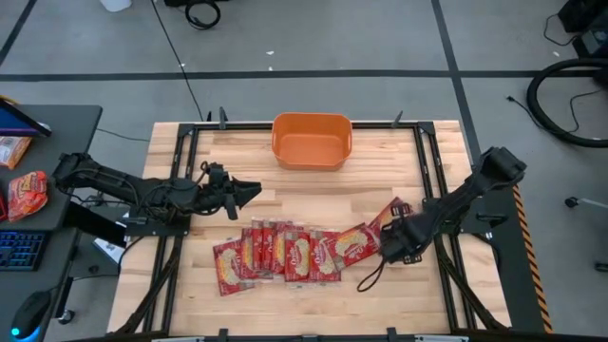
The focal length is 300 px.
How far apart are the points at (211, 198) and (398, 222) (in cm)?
56.3
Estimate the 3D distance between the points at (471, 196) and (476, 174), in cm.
5.0
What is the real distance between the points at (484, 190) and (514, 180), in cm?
7.2
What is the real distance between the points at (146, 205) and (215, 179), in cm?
29.9
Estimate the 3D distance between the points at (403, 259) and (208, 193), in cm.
59.9
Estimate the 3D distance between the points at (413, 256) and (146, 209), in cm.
79.9
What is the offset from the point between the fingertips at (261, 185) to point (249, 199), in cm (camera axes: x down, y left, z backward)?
3.2, 2.7, 2.9
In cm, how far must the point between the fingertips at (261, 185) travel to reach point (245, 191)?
5.6
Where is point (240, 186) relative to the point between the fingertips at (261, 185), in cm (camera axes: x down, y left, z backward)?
0.3, 5.6, -0.4
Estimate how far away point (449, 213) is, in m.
0.705
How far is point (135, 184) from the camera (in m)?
0.727
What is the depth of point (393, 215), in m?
0.932
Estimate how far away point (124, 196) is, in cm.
83.8
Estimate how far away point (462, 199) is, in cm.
68.7
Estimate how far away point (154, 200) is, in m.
0.719
